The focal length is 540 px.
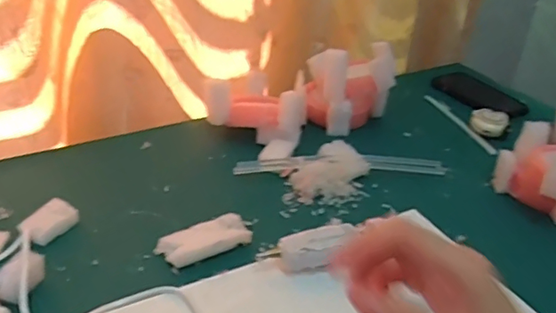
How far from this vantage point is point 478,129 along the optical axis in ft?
2.547

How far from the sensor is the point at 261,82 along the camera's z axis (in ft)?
2.595

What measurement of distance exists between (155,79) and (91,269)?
12.67 inches

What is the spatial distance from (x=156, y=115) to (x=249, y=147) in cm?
16.4

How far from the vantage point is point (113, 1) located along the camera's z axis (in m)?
0.705

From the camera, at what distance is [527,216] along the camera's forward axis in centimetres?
63.0

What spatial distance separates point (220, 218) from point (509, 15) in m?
0.960

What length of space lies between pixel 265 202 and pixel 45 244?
227 millimetres

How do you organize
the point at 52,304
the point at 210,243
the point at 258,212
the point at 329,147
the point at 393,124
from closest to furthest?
the point at 52,304 → the point at 210,243 → the point at 258,212 → the point at 329,147 → the point at 393,124

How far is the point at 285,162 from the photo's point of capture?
0.646 metres

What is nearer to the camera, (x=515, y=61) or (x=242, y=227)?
(x=242, y=227)

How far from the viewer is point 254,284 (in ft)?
1.614

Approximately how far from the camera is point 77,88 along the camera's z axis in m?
0.754

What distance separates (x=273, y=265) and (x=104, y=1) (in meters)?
0.409

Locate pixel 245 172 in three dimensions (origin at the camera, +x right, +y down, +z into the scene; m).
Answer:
(-0.037, 0.019, 0.634)

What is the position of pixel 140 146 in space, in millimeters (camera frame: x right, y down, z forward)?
(-175, -12, 697)

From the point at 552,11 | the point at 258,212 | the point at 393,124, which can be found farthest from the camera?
the point at 552,11

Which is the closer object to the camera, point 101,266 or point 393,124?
point 101,266

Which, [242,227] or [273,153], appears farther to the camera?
[273,153]

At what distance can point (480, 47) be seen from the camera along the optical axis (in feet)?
4.164

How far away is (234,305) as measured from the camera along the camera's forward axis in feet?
1.539

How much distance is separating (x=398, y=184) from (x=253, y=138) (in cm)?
19.5

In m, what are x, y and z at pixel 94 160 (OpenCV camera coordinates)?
(-0.223, 0.005, 0.667)
